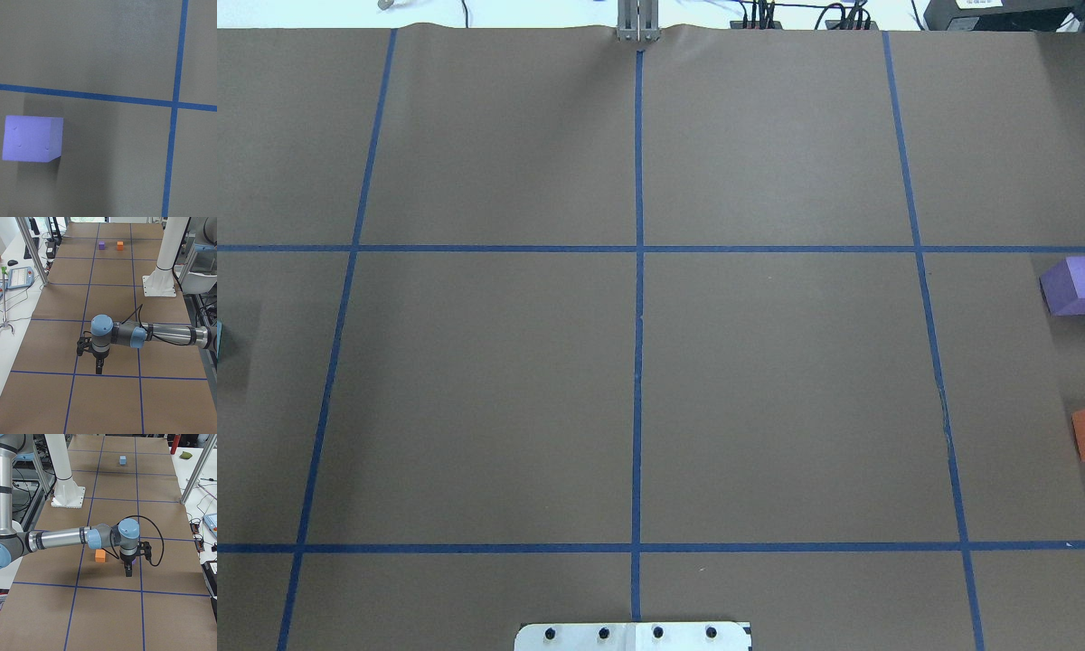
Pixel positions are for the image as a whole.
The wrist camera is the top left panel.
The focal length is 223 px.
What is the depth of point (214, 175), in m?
0.364
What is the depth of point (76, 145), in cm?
36.1
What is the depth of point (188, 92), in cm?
37.1
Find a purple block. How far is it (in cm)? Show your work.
Pixel: (31, 138)
Opposite edges: (31, 162), (33, 116)
Size in pixels = sqrt((33 - 31)^2 + (162 - 116)^2) = 46 px
Physical size ≈ 6.1 cm
Depth = focal length * physical size / size in pixels = 223 * 6.1 / 46 = 29.6 cm
